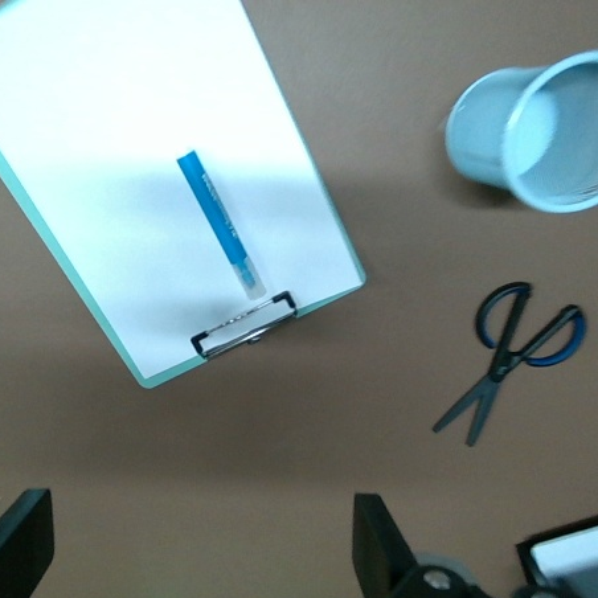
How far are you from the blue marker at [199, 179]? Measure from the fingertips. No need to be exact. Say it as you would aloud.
Twenty-eight centimetres
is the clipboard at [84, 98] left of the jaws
Yes
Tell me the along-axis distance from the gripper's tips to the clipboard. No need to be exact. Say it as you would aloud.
Twenty-four centimetres
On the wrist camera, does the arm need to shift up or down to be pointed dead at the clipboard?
Up
